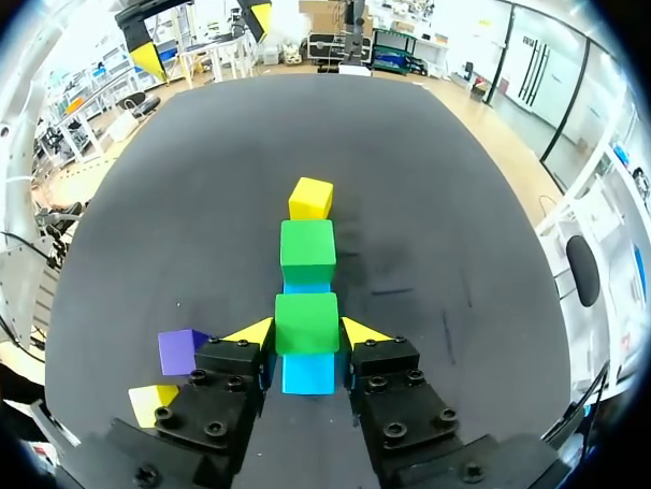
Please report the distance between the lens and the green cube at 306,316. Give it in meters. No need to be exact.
0.10m

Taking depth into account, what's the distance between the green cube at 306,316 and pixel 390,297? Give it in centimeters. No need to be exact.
10cm

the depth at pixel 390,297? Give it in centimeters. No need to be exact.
17cm

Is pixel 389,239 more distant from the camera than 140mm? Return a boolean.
True

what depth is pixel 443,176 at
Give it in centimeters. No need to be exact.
26cm

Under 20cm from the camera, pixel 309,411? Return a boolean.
True

